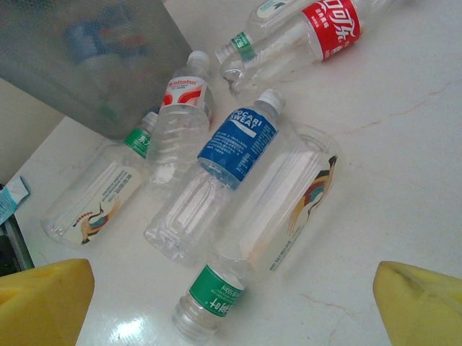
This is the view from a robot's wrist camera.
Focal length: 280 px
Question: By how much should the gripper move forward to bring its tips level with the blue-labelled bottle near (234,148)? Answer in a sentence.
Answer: The remaining forward travel before the fingers are even with the blue-labelled bottle near (234,148) is 18.8 cm.

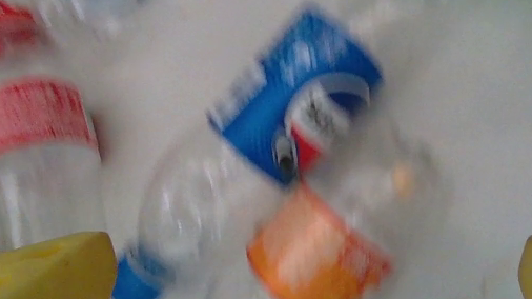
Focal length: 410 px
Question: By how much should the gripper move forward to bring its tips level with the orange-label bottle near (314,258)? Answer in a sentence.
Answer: The remaining forward travel before the fingers are even with the orange-label bottle near (314,258) is 5.1 cm.

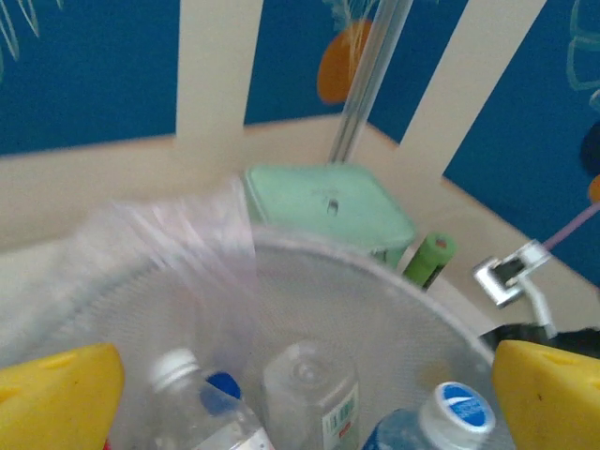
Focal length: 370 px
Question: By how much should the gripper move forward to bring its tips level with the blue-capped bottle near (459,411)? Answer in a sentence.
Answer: The remaining forward travel before the fingers are even with the blue-capped bottle near (459,411) is 5.6 cm.

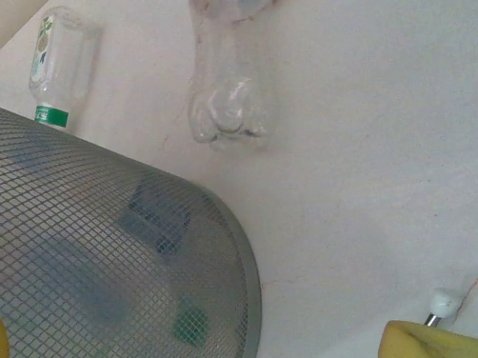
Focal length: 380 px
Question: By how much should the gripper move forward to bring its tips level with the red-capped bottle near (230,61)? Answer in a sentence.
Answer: The remaining forward travel before the fingers are even with the red-capped bottle near (230,61) is 24.7 cm.

